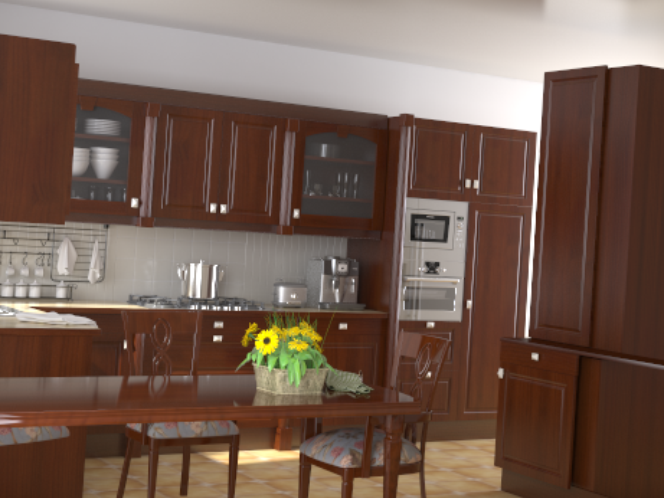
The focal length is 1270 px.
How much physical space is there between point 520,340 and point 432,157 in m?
1.85

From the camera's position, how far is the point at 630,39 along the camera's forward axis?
6817 mm

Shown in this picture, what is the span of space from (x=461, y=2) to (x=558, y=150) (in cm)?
94

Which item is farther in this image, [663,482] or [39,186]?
[663,482]

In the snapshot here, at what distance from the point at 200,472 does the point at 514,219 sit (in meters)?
2.74

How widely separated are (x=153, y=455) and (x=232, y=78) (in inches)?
143

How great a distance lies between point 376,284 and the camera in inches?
314

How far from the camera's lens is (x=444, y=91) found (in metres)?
8.63

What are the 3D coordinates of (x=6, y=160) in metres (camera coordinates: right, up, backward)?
(-1.35, 0.37, -5.51)

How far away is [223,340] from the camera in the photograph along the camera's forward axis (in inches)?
289

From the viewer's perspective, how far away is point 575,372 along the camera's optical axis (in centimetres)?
601

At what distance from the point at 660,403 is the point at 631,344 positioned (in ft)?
1.18

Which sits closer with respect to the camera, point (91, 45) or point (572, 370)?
point (572, 370)

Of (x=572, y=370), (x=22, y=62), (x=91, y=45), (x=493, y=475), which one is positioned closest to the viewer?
(x=22, y=62)

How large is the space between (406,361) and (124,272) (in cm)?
178

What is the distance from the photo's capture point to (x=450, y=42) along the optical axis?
743 cm

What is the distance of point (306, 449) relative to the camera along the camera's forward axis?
14.9 feet

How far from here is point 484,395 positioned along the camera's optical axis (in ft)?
26.9

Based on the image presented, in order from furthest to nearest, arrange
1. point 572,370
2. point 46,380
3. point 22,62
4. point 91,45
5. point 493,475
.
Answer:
point 91,45
point 493,475
point 572,370
point 22,62
point 46,380

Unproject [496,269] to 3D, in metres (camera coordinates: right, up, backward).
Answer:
(1.06, -0.14, -8.19)

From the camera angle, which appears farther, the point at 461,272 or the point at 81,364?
the point at 461,272

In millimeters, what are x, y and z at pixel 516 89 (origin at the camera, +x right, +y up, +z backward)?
(1302, 1127, -8913)

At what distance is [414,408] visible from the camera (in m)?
4.22
